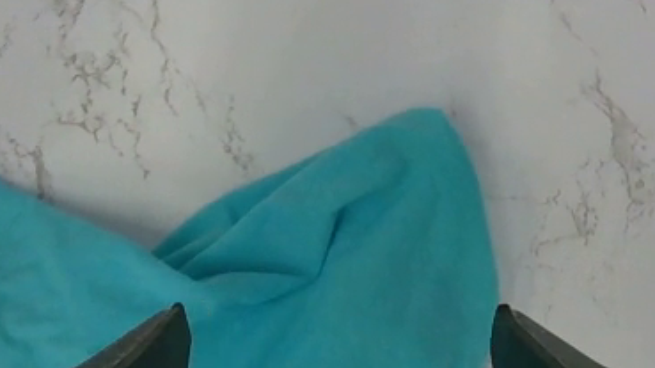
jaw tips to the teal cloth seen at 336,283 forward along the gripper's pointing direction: 10.0 centimeters
